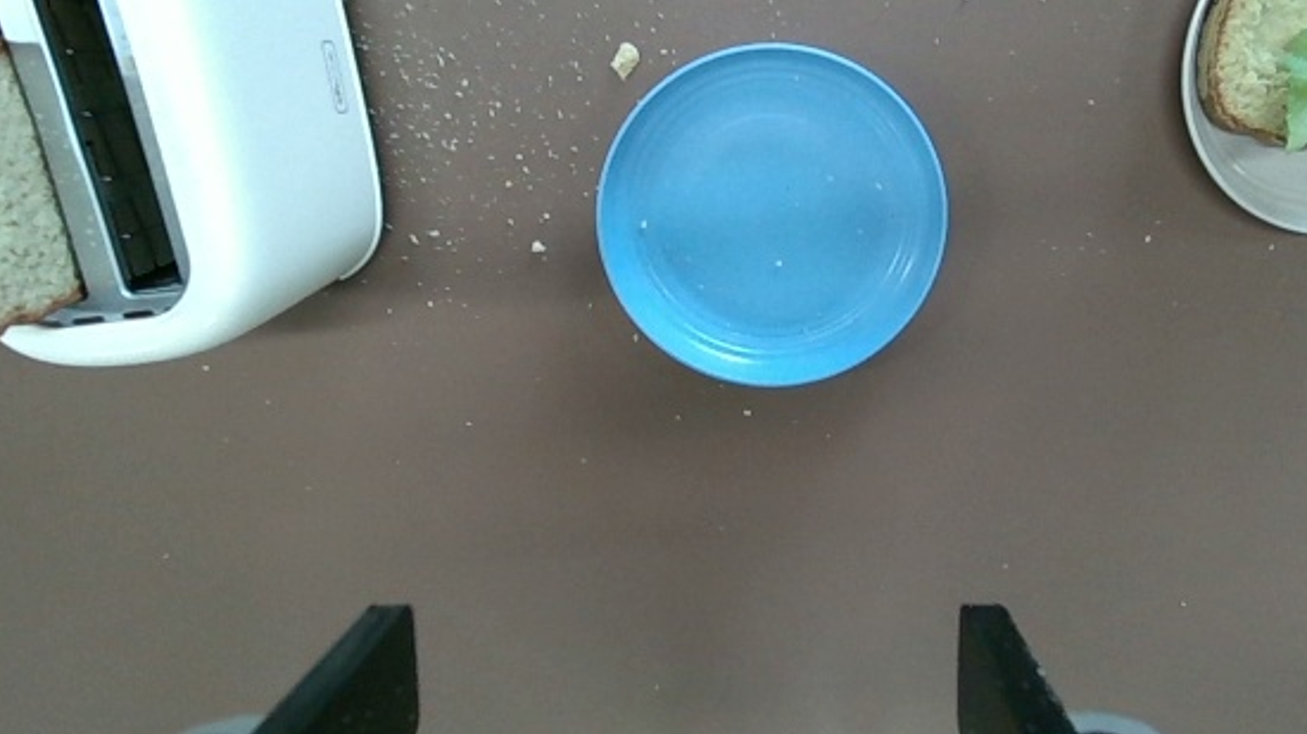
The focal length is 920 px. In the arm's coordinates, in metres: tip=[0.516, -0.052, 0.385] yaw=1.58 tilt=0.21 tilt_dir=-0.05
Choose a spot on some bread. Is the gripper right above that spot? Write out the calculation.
Bread: pixel (32, 279)
Going straight down, the gripper lands at: (738, 184)
Offset right in the image ≈ -0.279 m
Offset up in the image ≈ 0.005 m, after correcting for the viewing angle (in raw pixels, the point is below the landing spot)
Image right, in the arm's axes = (cos(yaw), sin(yaw)) = (cos(1.58), sin(1.58)) = (-0.009, 1.000)
Image up, in the arm's axes = (-sin(yaw), cos(yaw)) = (-1.000, -0.009)
Move = offset right × image right + offset up × image up = -0.279 × (-0.009, 1.000) + 0.005 × (-1.000, -0.009) = (-0.002, -0.279) m
Goal = tip + move = (0.516, -0.052) + (-0.002, -0.279) = (0.514, -0.331) m
Distance to move = √((-0.002)² + (-0.279)²) = 0.279 m
Lined up (within 0.02 m)? 0.279 ≥ 0.02, so no
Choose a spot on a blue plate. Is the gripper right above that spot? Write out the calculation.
Blue plate: pixel (771, 188)
Going straight down, the gripper lands at: (738, 184)
Offset right in the image ≈ 0.019 m
Offset up in the image ≈ -0.003 m
Image right, in the arm's axes = (cos(yaw), sin(yaw)) = (cos(1.58), sin(1.58)) = (-0.009, 1.000)
Image up, in the arm's axes = (-sin(yaw), cos(yaw)) = (-1.000, -0.009)
Move = offset right × image right + offset up × image up = 0.019 × (-0.009, 1.000) + (-0.003) × (-1.000, -0.009) = (0.003, 0.019) m
Goal = tip + move = (0.516, -0.052) + (0.003, 0.019) = (0.519, -0.033) m
Distance to move = √(0.003² + 0.019²) = 0.019 m
Lined up (within 0.02 m)? 0.019 < 0.02, so yes
